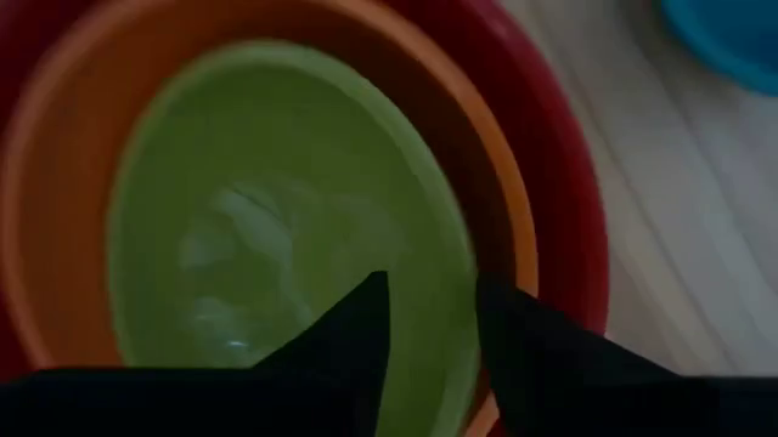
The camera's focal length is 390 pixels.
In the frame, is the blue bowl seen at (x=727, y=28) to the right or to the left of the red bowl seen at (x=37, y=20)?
Right
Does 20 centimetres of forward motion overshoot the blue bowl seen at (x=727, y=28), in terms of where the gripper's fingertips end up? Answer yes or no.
Yes
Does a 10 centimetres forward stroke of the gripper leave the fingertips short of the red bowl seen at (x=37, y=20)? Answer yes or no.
No
